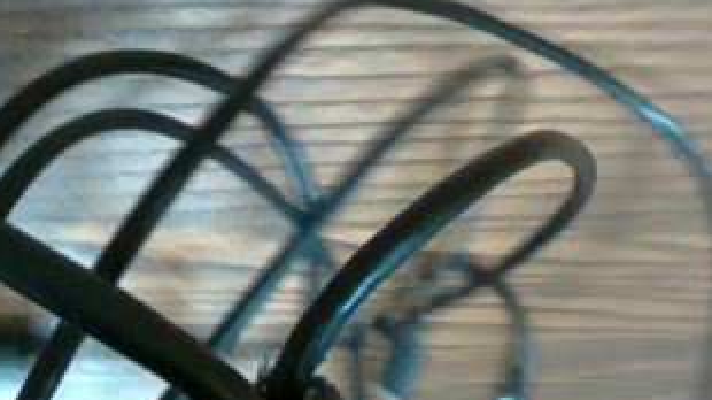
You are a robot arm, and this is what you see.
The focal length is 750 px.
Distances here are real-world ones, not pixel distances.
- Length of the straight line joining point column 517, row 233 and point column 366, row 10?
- 4.4 inches
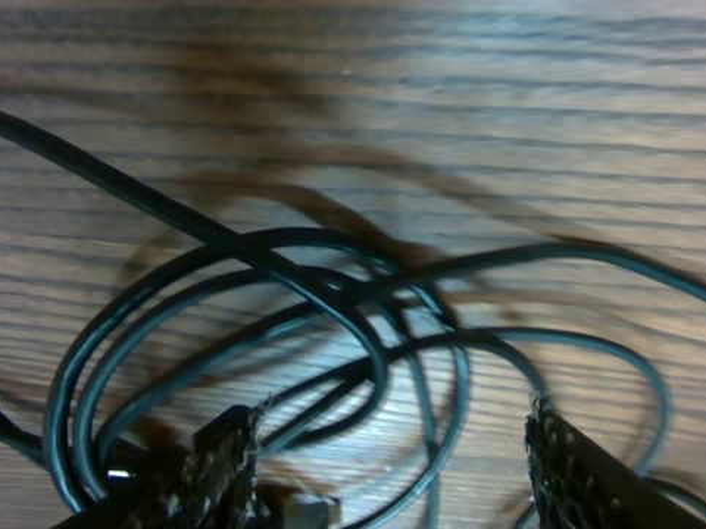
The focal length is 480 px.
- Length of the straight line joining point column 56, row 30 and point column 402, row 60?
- 2.9 inches
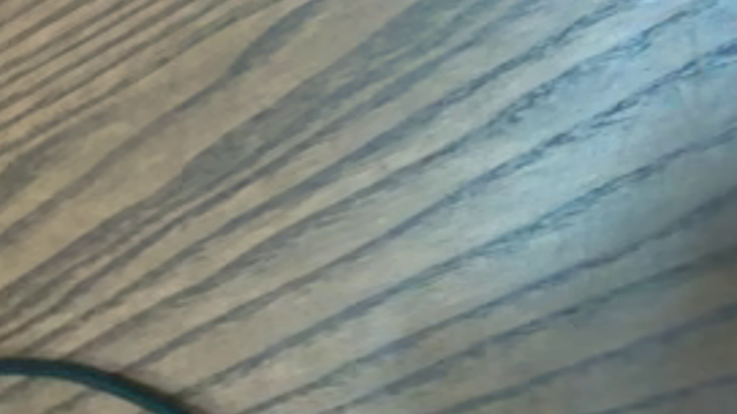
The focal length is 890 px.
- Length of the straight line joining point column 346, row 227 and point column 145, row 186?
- 1.9 inches
